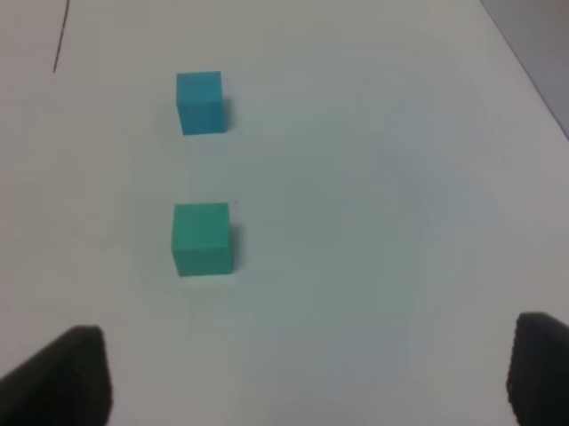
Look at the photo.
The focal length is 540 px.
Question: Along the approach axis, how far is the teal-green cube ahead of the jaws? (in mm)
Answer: The teal-green cube is 256 mm ahead.

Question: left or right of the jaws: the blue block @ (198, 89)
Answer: That's left.

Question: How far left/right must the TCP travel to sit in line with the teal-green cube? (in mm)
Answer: Best guess: 56 mm to the left.

